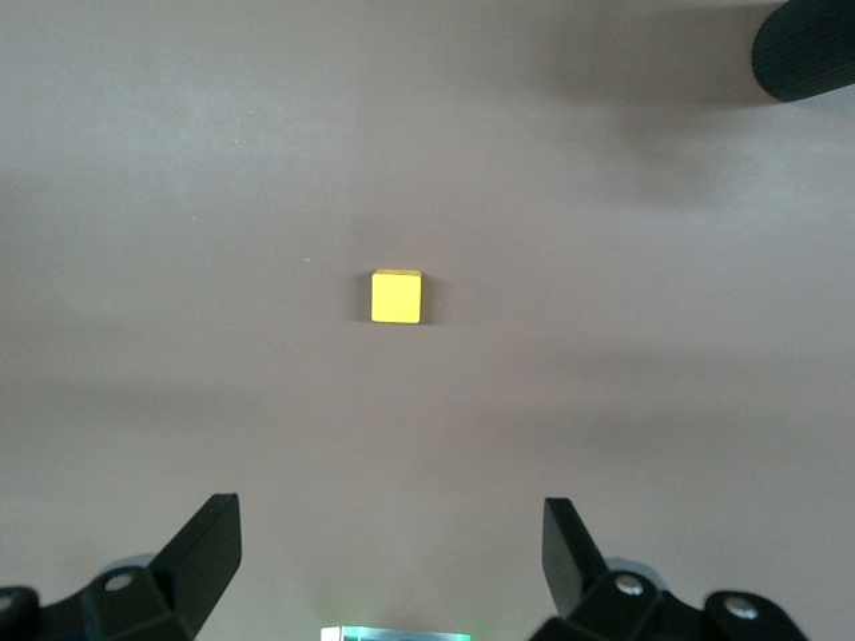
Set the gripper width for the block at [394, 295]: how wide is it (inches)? The block at [394, 295] measures 2.1 in across.
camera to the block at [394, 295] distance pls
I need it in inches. In this image, the depth of the block at [394, 295] is roughly 20.8 in.
